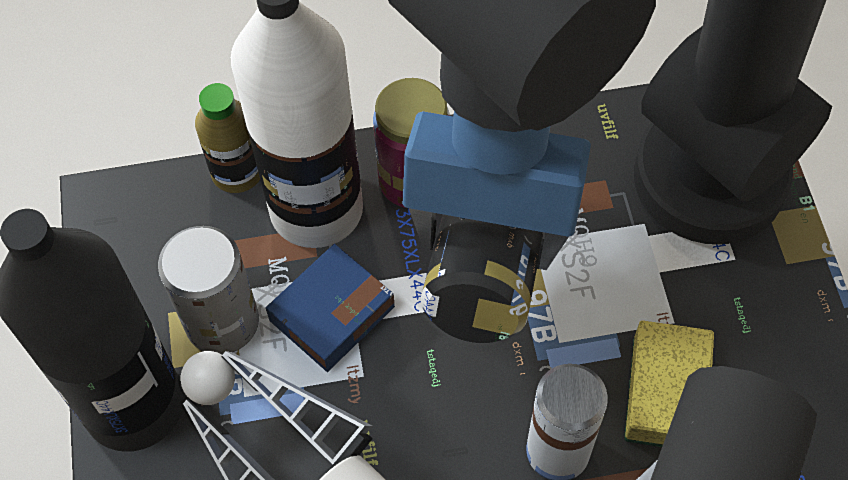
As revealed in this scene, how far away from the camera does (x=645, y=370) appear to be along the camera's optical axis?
1020 mm

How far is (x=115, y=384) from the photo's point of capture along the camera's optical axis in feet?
3.00

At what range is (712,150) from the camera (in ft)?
3.33

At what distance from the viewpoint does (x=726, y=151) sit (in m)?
1.00

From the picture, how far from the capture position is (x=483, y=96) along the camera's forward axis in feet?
2.34

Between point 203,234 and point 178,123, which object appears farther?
point 178,123

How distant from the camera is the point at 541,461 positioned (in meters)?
0.98

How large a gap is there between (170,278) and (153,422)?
124mm

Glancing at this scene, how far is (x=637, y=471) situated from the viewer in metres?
1.02

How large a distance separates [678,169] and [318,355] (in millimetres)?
363

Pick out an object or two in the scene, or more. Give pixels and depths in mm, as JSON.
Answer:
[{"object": "bottle", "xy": [225, 140], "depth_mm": 1075}, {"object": "ball", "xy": [207, 378], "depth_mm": 887}]

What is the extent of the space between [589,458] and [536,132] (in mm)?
362

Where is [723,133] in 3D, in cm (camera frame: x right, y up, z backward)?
(24.5, 8.7, -100.0)

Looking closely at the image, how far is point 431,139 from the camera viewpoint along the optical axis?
794 millimetres

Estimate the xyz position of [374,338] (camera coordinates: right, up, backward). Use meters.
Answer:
(-0.044, -0.087, -1.078)

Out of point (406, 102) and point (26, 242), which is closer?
point (26, 242)

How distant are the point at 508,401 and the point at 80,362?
369 mm

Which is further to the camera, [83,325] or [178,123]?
[178,123]
